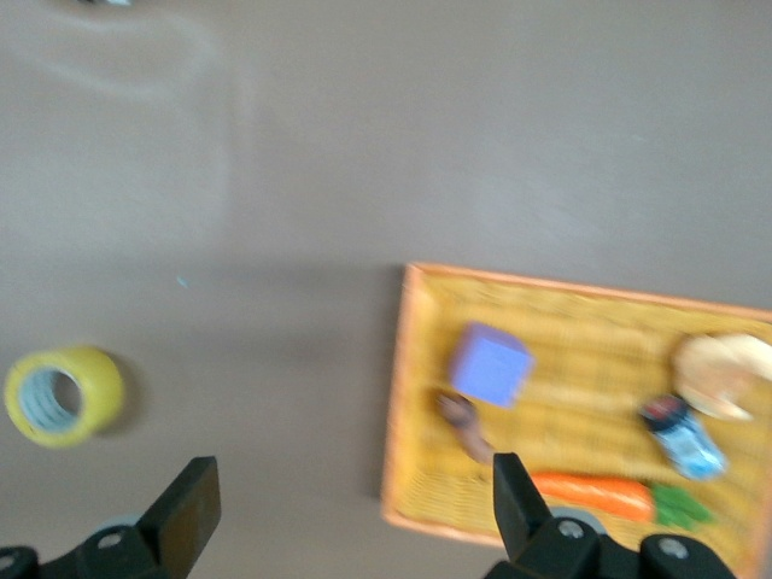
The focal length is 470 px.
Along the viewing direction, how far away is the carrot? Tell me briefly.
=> Close to 507 mm.
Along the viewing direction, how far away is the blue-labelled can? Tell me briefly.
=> Close to 479 mm.
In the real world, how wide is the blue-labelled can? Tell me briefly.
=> Looks like 45 mm.
